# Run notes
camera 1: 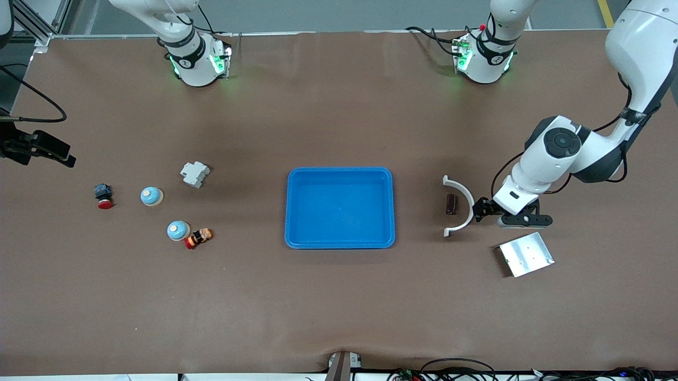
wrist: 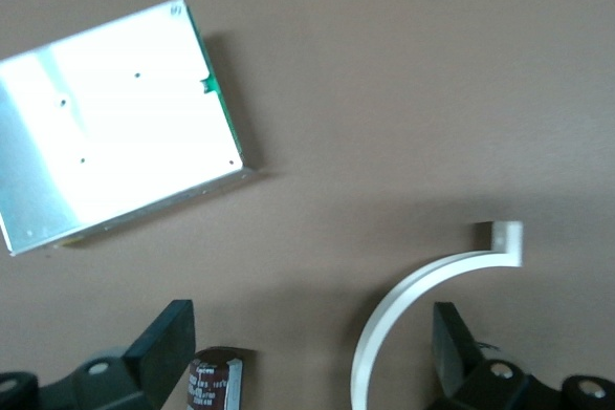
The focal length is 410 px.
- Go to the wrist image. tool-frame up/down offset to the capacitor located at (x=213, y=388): Down 5.8 cm
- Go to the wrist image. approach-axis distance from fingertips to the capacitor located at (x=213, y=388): 4.5 cm
